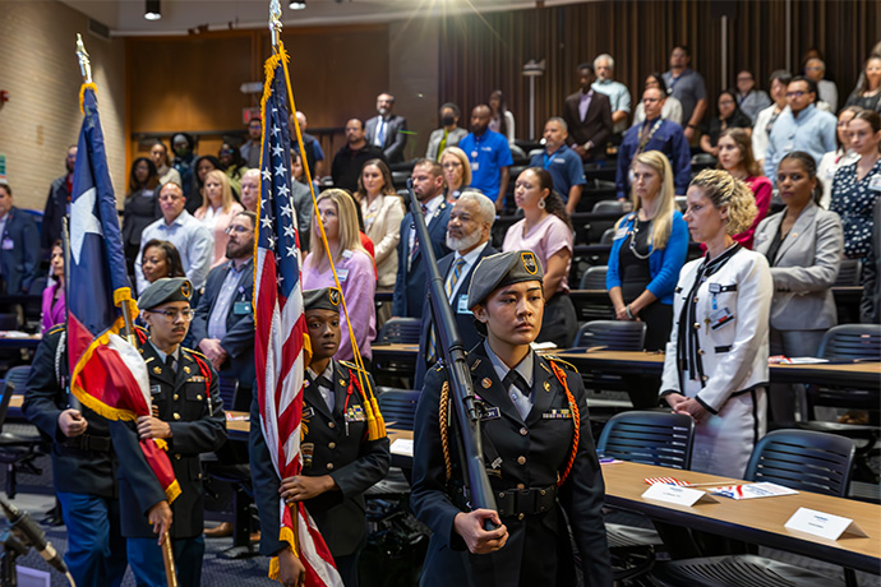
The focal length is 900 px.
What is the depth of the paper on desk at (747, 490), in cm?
280.9
